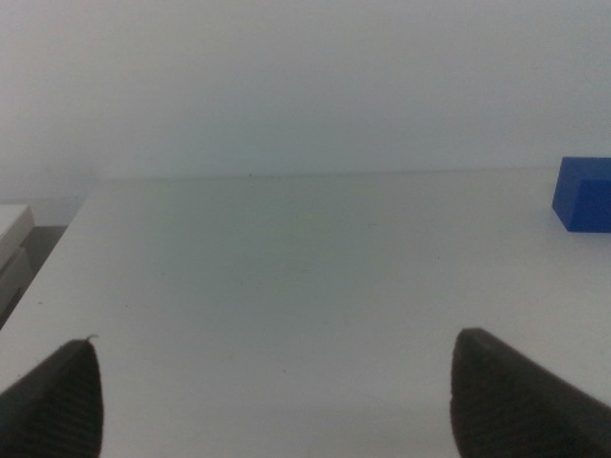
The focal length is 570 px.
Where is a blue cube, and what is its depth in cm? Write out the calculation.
Pixel: (597, 195)
Opposite edges: (596, 232), (599, 158)
Size in pixels = sqrt((599 - 596)^2 + (232 - 158)^2) = 74 px
True size ≈ 6.5 cm
Distance from the camera = focal length * true size / size in pixels = 570 * 6.5 / 74 = 50.1 cm
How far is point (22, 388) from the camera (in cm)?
9.5
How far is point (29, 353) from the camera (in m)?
0.396
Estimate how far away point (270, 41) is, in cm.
57.1
